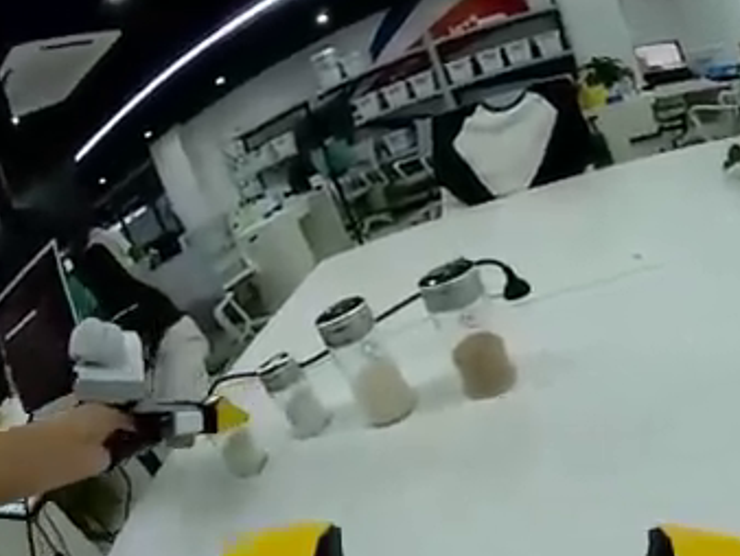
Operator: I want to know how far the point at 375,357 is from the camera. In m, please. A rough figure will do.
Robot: 0.43
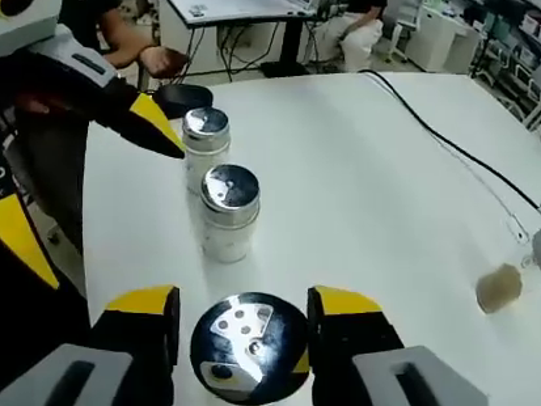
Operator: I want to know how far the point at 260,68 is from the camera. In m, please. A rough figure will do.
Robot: 1.86
